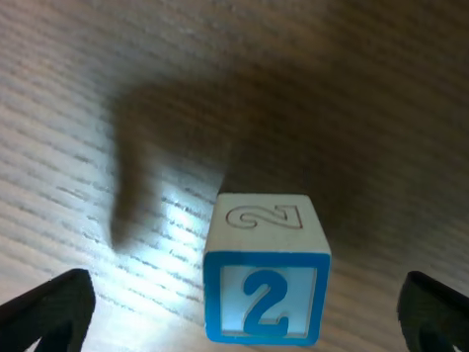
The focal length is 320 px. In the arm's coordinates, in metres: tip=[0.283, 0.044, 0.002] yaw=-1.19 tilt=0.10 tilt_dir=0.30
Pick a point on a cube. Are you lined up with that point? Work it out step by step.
Cube: at (268, 252)
Going straight down, the gripper lands at: (239, 288)
Error right in the picture ≈ 0.007 m
Error up in the picture ≈ 0.022 m
Picture right, in the arm's axes = (cos(yaw), sin(yaw)) = (cos(-1.19), sin(-1.19)) = (0.372, -0.928)
Picture up, in the arm's axes = (-sin(yaw), cos(yaw)) = (0.928, 0.372)
Move = error right × picture right + error up × picture up = 0.007 × (0.372, -0.928) + 0.022 × (0.928, 0.372) = (0.023, 0.002) m
New position = tip + move = (0.283, 0.044) + (0.023, 0.002) = (0.306, 0.046) m
Length of the move = √(0.023² + 0.002²) = 0.023 m
Lined up (within 0.02 m)? 0.023 ≥ 0.02, so no
